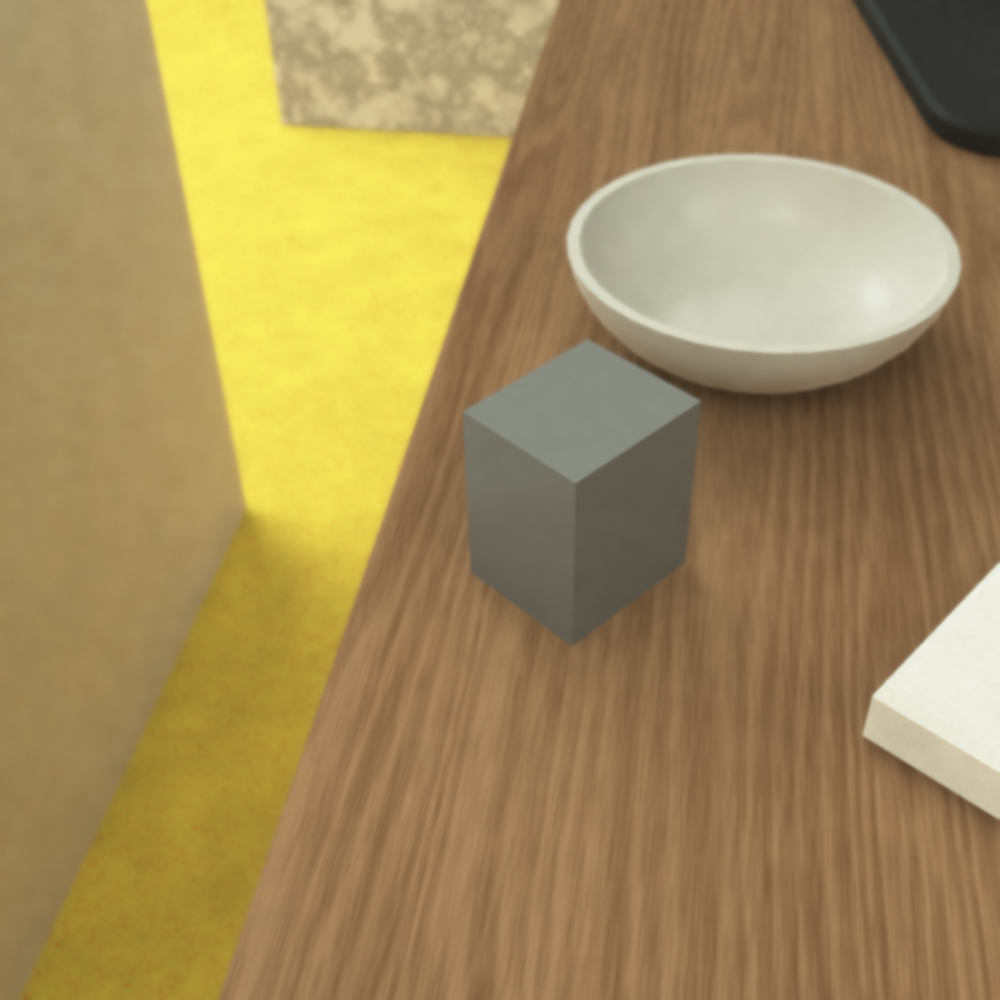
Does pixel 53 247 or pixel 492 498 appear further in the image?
pixel 53 247

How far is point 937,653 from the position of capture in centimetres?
24.2

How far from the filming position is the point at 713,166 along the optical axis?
0.36m

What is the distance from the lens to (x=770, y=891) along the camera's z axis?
0.22 m

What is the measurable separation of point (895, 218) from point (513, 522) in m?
0.15

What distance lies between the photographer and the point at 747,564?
0.927 ft

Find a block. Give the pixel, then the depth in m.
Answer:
[579, 487], 0.239 m

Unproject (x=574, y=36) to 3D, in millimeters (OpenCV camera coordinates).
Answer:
(28, -177, 503)

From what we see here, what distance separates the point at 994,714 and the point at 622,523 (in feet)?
0.25

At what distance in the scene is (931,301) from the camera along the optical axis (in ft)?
1.01

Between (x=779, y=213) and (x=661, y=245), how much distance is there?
0.04 meters

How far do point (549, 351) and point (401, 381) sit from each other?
107.9 centimetres

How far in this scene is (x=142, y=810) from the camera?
1.00 m

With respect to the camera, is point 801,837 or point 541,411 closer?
point 801,837

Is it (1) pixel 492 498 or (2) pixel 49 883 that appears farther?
(2) pixel 49 883

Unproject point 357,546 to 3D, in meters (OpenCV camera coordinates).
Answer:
(-0.132, 0.043, 1.218)

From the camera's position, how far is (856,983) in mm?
210

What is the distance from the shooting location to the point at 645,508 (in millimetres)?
260
